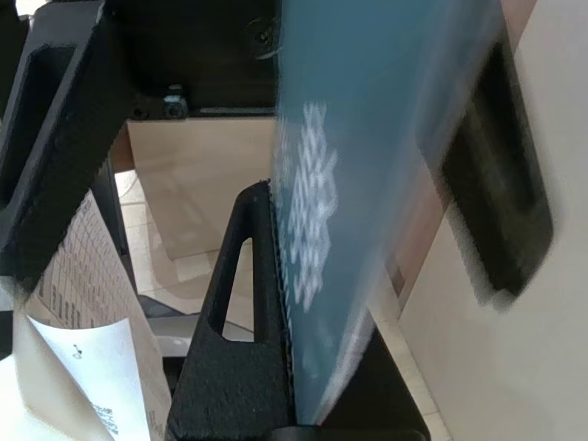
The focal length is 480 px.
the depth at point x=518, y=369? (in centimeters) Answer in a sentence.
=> Measured from the camera, point x=518, y=369 is 64.5 centimetres away.
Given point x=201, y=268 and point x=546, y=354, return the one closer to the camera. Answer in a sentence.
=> In the depth comparison of point x=201, y=268 and point x=546, y=354, the closer one is point x=546, y=354.
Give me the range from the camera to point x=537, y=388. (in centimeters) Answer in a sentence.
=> The estimated depth of point x=537, y=388 from the camera is 61.5 centimetres.
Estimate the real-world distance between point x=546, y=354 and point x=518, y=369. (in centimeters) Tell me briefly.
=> Straight-line distance, point x=546, y=354 to point x=518, y=369: 7.5 centimetres.
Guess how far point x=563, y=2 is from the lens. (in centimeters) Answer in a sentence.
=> Point x=563, y=2 has a depth from the camera of 44.7 centimetres.
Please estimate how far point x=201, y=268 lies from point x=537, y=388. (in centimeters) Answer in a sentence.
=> The actual distance between point x=201, y=268 and point x=537, y=388 is close to 73.7 centimetres.
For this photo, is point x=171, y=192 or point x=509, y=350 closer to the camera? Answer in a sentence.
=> Between point x=171, y=192 and point x=509, y=350, the one more in the foreground is point x=509, y=350.
